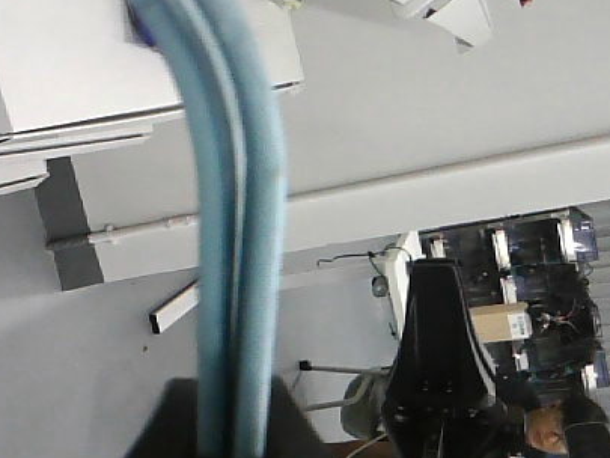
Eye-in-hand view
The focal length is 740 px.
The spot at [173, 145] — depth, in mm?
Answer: 1483 millimeters
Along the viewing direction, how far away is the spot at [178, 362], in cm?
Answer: 211.0 centimeters
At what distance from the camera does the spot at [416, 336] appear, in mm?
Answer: 412 millimeters
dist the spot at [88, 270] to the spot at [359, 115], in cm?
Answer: 67.0 centimeters
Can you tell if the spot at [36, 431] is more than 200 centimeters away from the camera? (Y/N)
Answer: N
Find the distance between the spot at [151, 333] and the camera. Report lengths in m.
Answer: 1.975 meters
